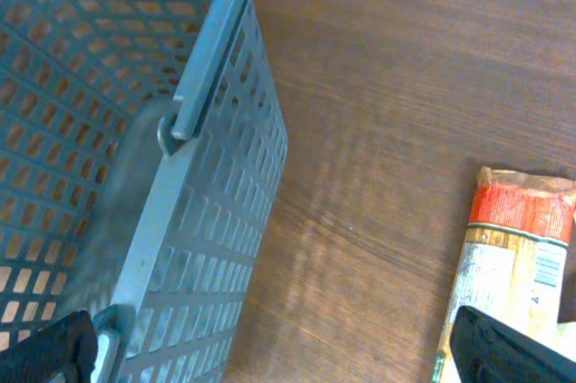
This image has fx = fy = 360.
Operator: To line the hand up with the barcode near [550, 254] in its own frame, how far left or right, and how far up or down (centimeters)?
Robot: 25.3 centimeters right and 11.7 centimeters down.
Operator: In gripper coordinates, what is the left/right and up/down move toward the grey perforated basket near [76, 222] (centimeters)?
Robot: 24.8 centimeters left and 14.7 centimeters down.
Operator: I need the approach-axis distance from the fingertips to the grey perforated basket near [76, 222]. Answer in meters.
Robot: ~0.317 meters.
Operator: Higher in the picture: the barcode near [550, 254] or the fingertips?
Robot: The barcode near [550, 254].
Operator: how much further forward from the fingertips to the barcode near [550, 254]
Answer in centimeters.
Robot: ~20.4 centimeters.
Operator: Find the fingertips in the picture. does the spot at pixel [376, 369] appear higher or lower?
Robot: Lower.
